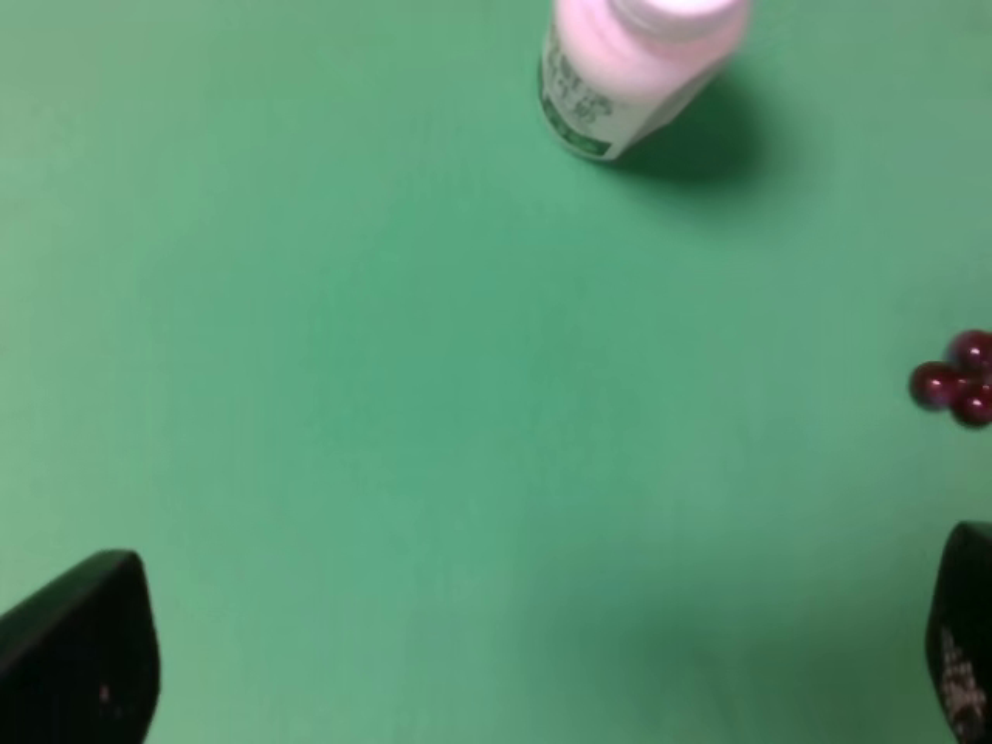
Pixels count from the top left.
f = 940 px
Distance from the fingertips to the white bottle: 0.186 metres.
